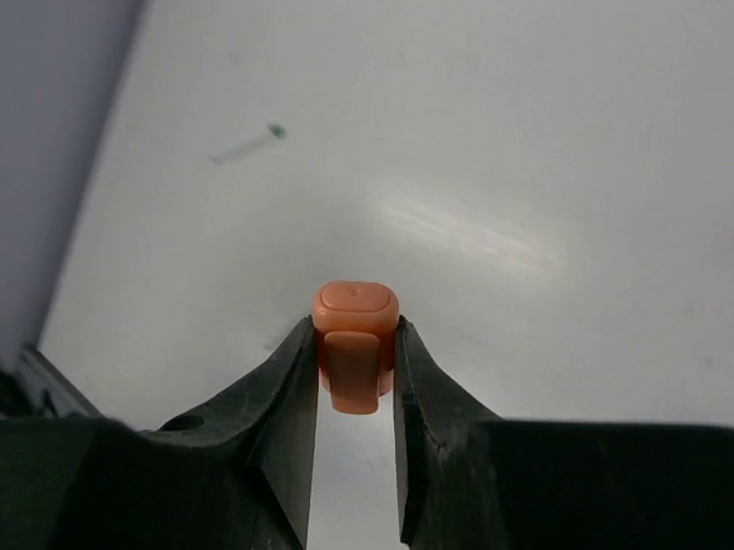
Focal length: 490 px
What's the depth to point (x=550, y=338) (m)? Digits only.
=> 0.387
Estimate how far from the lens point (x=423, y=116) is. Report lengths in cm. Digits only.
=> 47.1
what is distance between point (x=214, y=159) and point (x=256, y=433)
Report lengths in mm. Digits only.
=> 607
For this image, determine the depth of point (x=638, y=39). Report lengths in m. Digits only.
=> 0.376
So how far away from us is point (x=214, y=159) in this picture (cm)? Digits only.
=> 62.6
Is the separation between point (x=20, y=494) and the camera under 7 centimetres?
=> Yes
